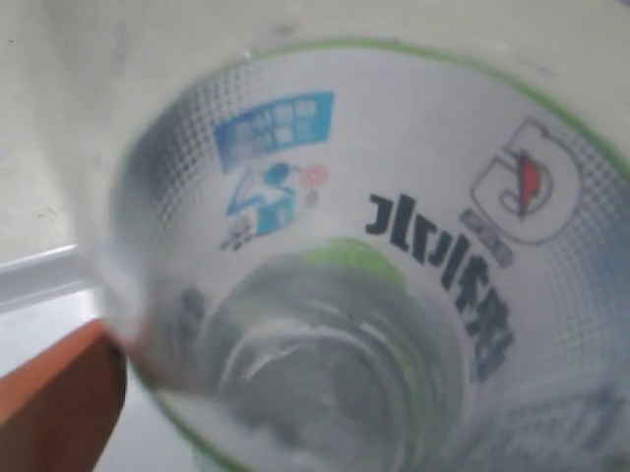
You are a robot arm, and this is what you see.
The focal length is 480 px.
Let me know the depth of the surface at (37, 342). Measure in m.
~0.186 m

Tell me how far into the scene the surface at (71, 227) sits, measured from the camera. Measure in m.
~0.225 m

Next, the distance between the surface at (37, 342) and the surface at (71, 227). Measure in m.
~0.058 m

